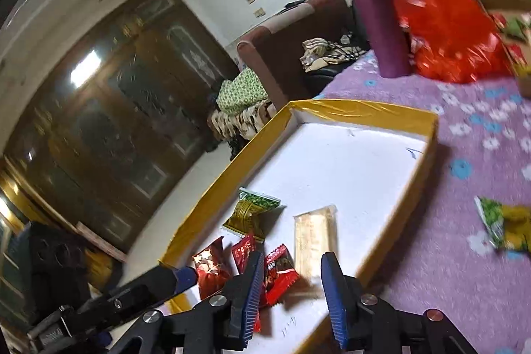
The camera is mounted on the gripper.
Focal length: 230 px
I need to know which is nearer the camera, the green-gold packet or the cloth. cloth
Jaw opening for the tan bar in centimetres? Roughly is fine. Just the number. 4
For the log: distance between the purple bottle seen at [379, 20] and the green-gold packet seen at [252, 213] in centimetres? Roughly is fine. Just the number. 35
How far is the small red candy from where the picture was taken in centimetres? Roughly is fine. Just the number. 19
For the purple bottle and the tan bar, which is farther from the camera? purple bottle
